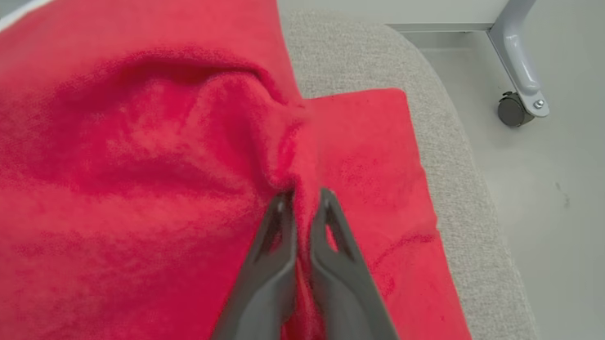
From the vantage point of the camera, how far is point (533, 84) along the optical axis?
738mm

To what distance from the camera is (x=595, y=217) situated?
63.3 centimetres

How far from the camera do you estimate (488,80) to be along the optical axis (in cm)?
81.7

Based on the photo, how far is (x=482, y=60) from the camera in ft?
2.735

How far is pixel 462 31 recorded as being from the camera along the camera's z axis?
772 millimetres

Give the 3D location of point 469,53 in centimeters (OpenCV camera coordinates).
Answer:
(34.1, -23.8, 83.4)

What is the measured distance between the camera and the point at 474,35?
2.610 feet

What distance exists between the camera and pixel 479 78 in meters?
0.820

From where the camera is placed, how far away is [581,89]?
77.2cm

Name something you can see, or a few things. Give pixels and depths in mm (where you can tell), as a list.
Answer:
- grey cushion [354, 42]
- garment [51, 203]
- castor leg [513, 100]: 754 mm
